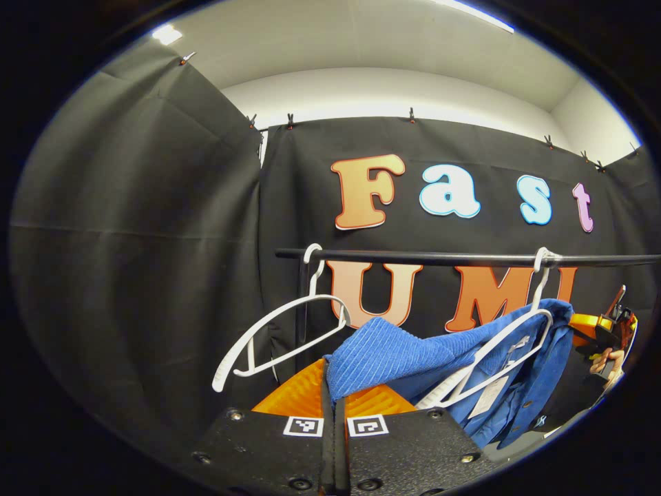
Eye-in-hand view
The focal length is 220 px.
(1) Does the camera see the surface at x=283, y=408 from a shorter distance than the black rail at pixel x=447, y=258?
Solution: Yes.
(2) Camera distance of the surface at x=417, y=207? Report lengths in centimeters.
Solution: Approximately 76.5 cm.
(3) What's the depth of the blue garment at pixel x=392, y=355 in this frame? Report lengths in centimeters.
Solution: Somewhere near 11.2 cm.
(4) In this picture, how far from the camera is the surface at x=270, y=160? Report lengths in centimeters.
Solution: The camera is 94.9 cm from the surface at x=270, y=160.
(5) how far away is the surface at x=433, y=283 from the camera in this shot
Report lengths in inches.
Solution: Depth: 27.9 in.
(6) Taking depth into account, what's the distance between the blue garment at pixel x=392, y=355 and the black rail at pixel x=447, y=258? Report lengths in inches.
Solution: approx 7.6 in
